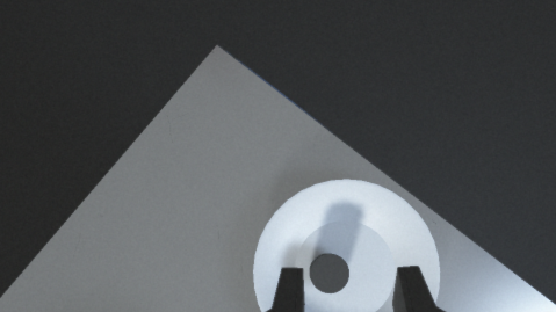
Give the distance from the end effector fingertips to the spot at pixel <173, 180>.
roughly 28.3 cm
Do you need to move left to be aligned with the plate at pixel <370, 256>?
Nope.
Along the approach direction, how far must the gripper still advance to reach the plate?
About 17.5 cm.
